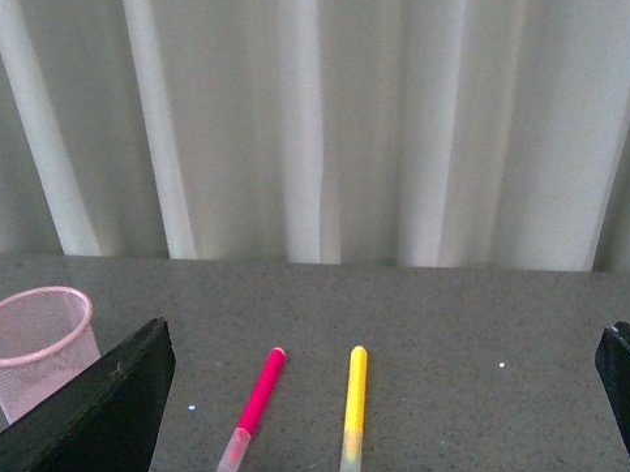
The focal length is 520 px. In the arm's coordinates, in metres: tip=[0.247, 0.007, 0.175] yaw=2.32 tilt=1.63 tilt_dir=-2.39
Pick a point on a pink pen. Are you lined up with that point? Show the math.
Pink pen: pixel (227, 467)
Spot straight below the gripper: below the picture
Gap right in the picture ≈ -0.099 m
Gap up in the picture ≈ 0.189 m
Picture right, in the arm's axes = (cos(yaw), sin(yaw)) = (cos(2.32), sin(2.32)) = (-0.681, 0.732)
Picture up, in the arm's axes = (-sin(yaw), cos(yaw)) = (-0.732, -0.681)
Move = gap right × picture right + gap up × picture up = -0.099 × (-0.681, 0.732) + 0.189 × (-0.732, -0.681) = (-0.071, -0.201) m
Goal = tip + move = (0.247, 0.007) + (-0.071, -0.201) = (0.176, -0.194) m
Distance to move = √((-0.071)² + (-0.201)²) = 0.213 m
Lined up (within 0.02 m)? 0.213 ≥ 0.02, so no
